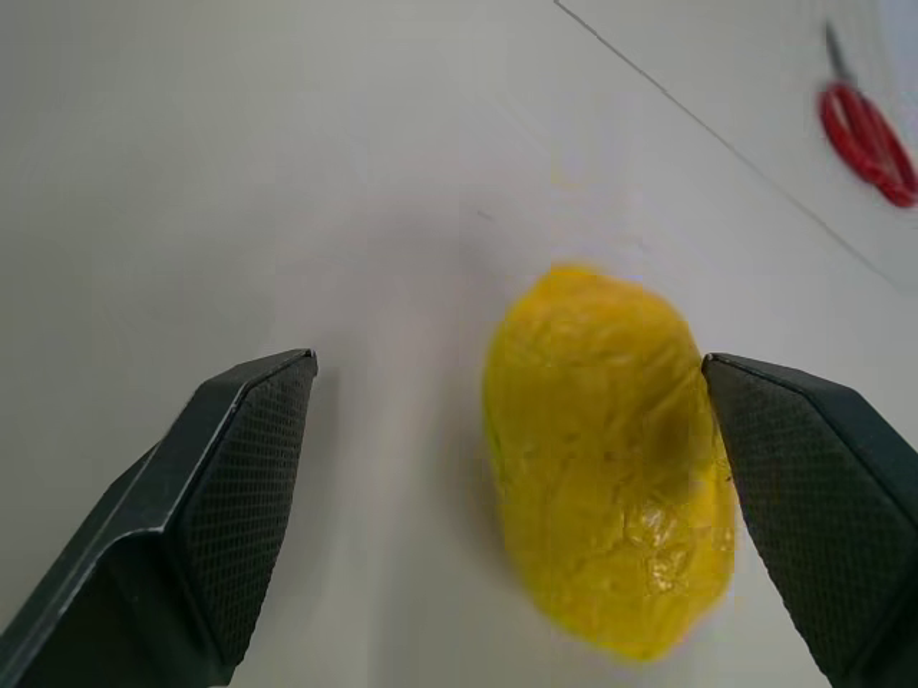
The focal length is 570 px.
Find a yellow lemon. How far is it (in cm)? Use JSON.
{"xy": [610, 465], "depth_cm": 9.2}
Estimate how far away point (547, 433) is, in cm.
9.5
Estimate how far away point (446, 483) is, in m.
0.125
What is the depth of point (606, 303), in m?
0.101
